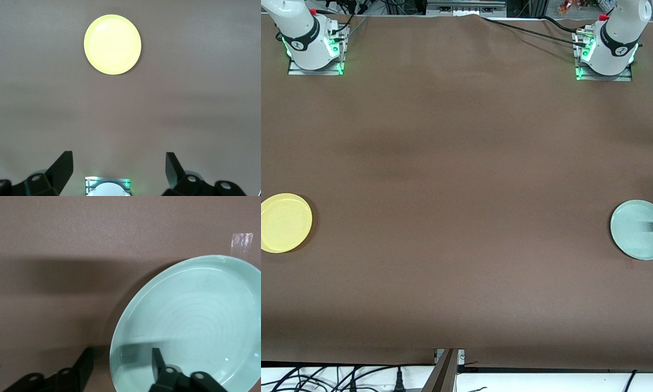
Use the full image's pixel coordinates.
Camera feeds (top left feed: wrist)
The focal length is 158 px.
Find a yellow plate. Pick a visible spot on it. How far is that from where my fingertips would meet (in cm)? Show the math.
Where the fingertips would meet: pixel (121, 156), depth: about 16.4 cm
Yellow plate: pixel (112, 44), depth: about 52.0 cm
Ahead = object depth - fingertip depth = 52.0 - 16.4 = 35.6 cm
Right of the fingertips: about -5.1 cm
Down from the fingertips: about -23.9 cm
Straight-line distance = sqrt(ahead^2 + right^2 + down^2) = sqrt(35.6^2 + (-5.1)^2 + (-23.9)^2) = 43.2 cm
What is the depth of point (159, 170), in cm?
66.1
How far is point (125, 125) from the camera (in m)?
0.605
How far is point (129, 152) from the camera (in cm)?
63.8
